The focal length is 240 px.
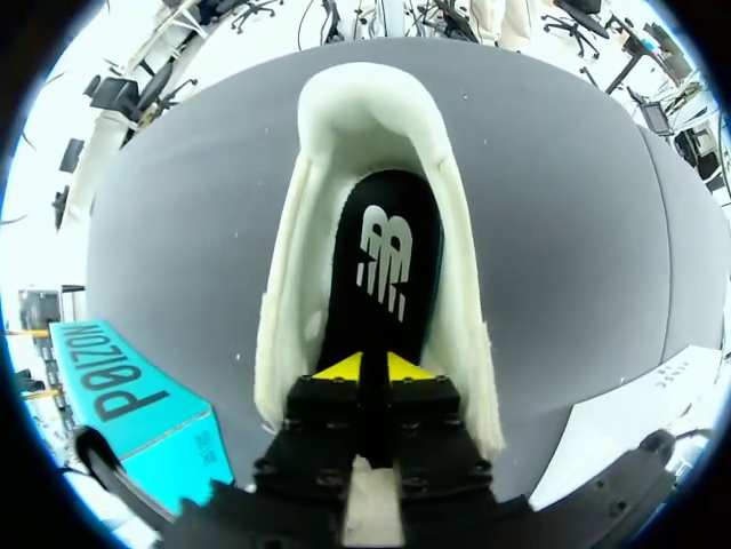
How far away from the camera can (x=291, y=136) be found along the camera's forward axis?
186 mm

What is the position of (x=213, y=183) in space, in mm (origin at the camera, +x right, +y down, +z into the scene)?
(-162, -88, 197)

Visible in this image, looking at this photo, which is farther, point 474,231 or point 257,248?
point 257,248

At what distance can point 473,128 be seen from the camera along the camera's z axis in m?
0.164

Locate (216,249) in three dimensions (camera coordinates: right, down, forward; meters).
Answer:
(-0.143, -0.018, 0.191)

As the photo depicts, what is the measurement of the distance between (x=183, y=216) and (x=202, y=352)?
14.8 cm

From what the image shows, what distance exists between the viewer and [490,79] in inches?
6.40

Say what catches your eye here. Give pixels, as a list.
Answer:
- padded collar (288, 332)
- black insole (382, 264)

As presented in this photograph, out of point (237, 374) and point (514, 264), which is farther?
point (237, 374)

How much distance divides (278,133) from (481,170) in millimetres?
182

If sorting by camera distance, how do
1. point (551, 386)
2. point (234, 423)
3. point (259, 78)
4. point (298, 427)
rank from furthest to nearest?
1. point (259, 78)
2. point (234, 423)
3. point (551, 386)
4. point (298, 427)

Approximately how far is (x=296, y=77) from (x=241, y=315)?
9.92 inches

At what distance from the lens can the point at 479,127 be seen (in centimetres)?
16.3

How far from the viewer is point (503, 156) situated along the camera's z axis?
159 mm

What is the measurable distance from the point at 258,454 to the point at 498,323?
0.861 ft

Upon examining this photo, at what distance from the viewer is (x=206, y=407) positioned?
7.00 inches

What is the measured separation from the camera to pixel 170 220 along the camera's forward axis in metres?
0.207

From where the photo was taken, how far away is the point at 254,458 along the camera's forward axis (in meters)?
0.176
